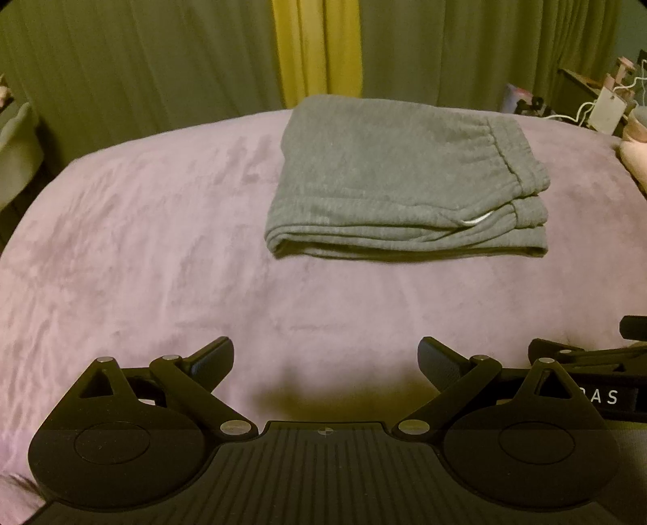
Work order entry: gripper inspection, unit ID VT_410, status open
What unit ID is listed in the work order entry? VT_410
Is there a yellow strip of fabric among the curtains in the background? Yes, a yellow strip hangs between the darker curtains.
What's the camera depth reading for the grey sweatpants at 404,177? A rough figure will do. 343mm
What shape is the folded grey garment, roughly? Roughly rectangular
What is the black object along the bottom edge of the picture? It is the gripper, with a dark jaw on each side.
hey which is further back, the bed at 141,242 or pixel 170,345 the bed at 141,242
